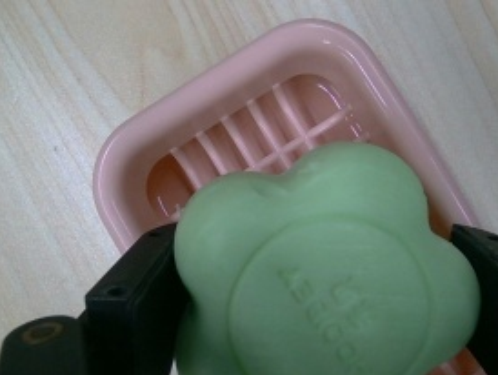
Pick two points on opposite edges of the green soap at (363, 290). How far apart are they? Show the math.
True span ≈ 5.4 cm
Endpoints: (189, 290), (477, 290)
Span in pixels = 477 - 189 = 288 px
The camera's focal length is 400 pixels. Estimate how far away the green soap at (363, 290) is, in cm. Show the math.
Depth = focal length × true span / span in pixels = 400 × 5.4 / 288 = 7.5 cm
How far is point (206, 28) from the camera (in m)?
0.14
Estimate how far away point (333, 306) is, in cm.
6.9
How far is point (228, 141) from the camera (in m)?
0.12
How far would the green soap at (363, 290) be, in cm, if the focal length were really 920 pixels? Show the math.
Depth = focal length × true span / span in pixels = 920 × 5.4 / 288 = 17.2 cm
